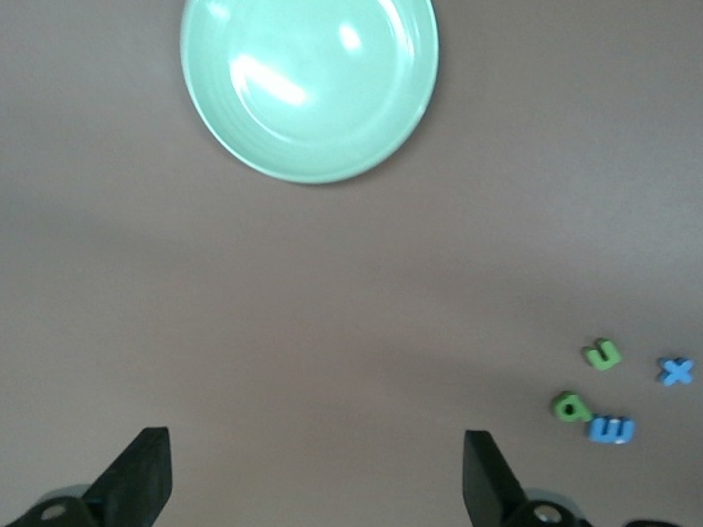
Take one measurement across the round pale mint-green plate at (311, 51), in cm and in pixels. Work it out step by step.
Physical span ≈ 19.7 cm
Opposite edges: (184, 69), (436, 69)
Apparent span = 436 − 184 = 252 px
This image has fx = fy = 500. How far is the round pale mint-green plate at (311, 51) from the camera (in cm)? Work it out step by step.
Distance = focal length × physical span ÷ apparent span = 500 × 19.7 ÷ 252 = 39.1 cm
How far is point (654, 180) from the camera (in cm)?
42.2
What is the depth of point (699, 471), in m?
0.47
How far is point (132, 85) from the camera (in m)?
0.42
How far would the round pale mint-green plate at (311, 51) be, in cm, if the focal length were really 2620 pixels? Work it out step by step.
Distance = focal length × physical span ÷ apparent span = 2620 × 19.7 ÷ 252 = 204.8 cm
